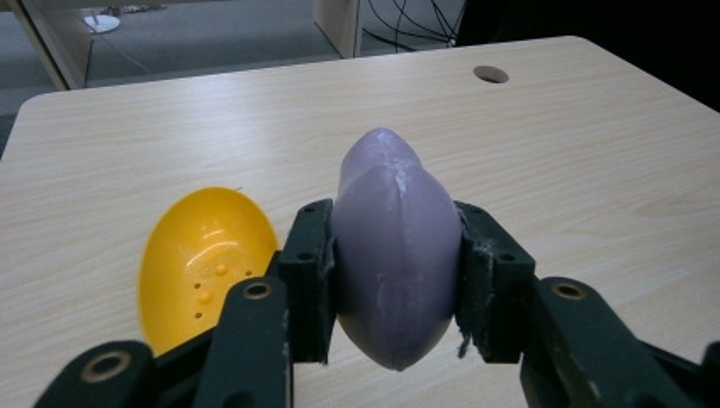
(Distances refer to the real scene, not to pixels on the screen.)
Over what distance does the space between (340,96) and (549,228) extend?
10.68 inches

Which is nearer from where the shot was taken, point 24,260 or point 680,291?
point 24,260

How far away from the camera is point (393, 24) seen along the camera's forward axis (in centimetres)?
241.9

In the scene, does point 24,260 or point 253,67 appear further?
point 253,67

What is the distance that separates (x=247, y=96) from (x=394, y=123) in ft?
0.568

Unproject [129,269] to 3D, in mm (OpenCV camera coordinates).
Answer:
(-163, 46, 260)

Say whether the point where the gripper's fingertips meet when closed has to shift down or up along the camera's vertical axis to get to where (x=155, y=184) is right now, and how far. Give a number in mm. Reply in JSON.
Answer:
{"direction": "up", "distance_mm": 25}

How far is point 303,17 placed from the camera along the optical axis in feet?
8.575

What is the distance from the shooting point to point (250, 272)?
0.249 metres

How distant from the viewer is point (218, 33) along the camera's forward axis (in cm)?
233.6

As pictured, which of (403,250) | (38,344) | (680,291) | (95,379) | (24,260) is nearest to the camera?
(95,379)

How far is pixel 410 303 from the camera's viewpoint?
7.7cm

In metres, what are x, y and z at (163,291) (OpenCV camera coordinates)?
(-0.116, 0.051, 0.216)

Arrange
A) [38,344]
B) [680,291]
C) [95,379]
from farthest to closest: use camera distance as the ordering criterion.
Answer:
[680,291]
[38,344]
[95,379]

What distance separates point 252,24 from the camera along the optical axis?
2.461m

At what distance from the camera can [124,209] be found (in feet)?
0.970

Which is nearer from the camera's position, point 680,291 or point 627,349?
point 627,349

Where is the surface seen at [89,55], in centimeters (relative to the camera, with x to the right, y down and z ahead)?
(-148.8, -81.8, 200.5)

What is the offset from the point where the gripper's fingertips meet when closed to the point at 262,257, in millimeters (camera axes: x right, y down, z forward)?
(-75, 28, 132)

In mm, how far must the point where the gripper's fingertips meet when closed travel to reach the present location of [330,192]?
219

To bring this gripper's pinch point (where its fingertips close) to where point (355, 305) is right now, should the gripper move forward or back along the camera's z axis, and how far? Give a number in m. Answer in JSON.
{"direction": "back", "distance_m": 0.031}

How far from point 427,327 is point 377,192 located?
0.031 meters

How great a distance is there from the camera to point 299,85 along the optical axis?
1.481 feet

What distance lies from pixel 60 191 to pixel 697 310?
1.693ft

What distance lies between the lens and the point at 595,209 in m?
0.347

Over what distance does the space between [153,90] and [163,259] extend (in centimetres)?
27.6
